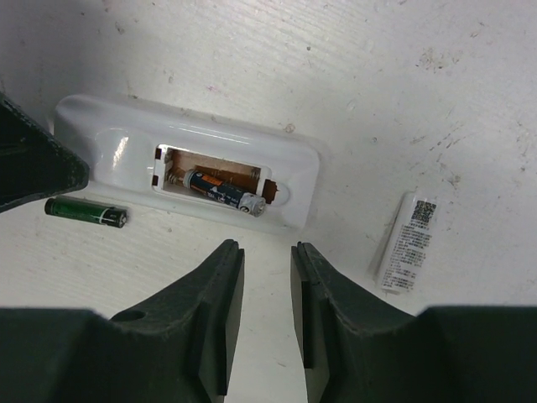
To move the dark green slim cylinder seen at <86, 211> toward the middle of the image, do I slide it right or left? Answer in JSON.
Answer:
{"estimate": "right"}
Splitting the image down the middle, would the left piece hold more or less of the dark green slim cylinder seen at <86, 211> than the right piece? Answer in JSON.
Answer:
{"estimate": "more"}
